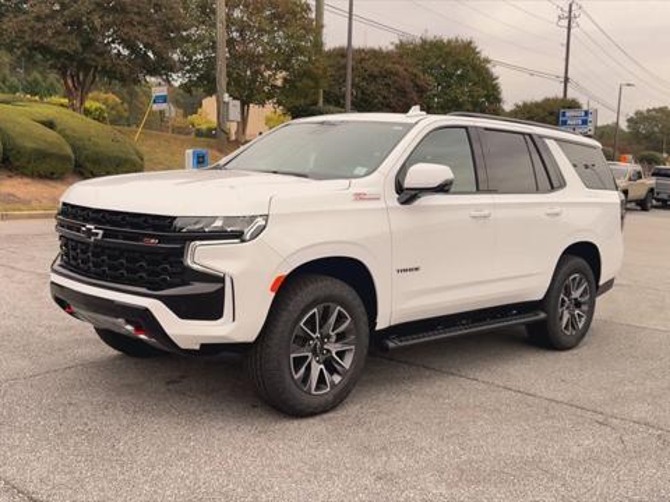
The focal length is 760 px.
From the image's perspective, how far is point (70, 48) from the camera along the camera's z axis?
2807 cm

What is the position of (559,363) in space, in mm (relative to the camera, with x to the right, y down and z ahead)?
(1814, 910, 6111)

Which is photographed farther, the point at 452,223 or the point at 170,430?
the point at 452,223

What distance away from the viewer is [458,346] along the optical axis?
663 cm

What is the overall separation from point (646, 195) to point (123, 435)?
29.3 m

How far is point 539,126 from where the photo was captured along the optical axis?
6.52 meters

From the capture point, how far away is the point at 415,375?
5.59m

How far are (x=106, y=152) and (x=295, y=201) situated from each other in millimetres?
18684

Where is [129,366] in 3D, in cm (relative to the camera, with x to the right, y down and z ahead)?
(-148, 83, 546)

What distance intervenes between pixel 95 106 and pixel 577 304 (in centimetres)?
3332

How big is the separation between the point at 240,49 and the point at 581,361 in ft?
108

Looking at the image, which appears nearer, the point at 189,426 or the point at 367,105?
the point at 189,426

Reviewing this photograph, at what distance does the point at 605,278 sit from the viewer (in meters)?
6.96

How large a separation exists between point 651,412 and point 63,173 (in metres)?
18.2

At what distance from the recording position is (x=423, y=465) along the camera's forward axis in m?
3.91

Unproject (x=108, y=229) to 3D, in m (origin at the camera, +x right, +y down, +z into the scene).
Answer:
(-1.28, -0.12, 4.30)

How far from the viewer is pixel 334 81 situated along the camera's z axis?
164 feet

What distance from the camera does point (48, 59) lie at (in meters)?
30.1

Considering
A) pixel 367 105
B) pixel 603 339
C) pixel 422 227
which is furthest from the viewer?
pixel 367 105

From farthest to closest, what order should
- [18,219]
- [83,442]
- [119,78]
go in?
[119,78] > [18,219] > [83,442]

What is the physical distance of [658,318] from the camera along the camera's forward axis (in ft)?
26.9

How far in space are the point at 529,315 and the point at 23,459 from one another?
3.92m
